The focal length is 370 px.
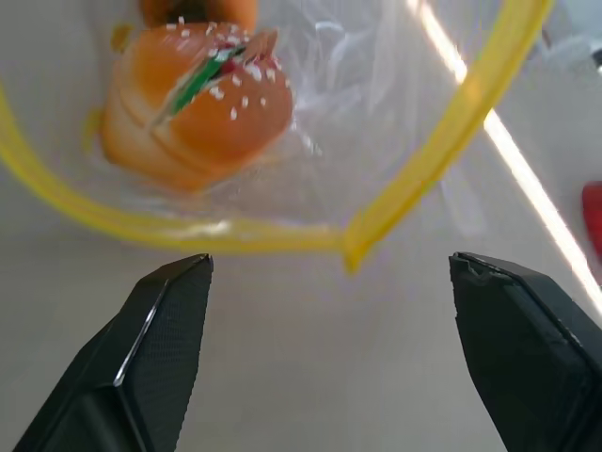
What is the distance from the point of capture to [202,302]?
9.4 centimetres

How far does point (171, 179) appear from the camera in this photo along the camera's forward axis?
135 mm

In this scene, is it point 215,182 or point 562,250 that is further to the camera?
point 562,250

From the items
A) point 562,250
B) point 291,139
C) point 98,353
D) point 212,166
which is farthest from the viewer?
point 562,250

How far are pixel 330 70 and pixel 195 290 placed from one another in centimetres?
16.1

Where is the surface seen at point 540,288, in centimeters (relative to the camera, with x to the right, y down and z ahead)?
(4.6, 1.2, 6.9)

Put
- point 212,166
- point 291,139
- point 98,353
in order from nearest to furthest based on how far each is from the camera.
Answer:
point 98,353 → point 212,166 → point 291,139

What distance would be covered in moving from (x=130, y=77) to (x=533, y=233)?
0.905 ft

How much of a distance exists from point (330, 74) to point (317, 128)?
39 millimetres

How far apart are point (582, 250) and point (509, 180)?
0.093 metres

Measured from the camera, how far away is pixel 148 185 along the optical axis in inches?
5.28

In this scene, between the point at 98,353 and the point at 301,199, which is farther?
the point at 301,199

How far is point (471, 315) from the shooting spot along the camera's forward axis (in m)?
0.085

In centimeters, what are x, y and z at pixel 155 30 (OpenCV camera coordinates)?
(-4.8, -6.7, 12.7)

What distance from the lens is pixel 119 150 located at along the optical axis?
131mm

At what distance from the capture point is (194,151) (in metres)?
0.126

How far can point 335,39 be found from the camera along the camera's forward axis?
0.711ft

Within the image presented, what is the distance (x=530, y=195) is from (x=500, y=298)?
9.99 inches

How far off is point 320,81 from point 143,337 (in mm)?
171

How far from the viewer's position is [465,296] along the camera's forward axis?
90 mm

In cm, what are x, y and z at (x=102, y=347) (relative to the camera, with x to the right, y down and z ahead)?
(-3.2, 2.0, 6.1)

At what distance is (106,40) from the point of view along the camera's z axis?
0.146m
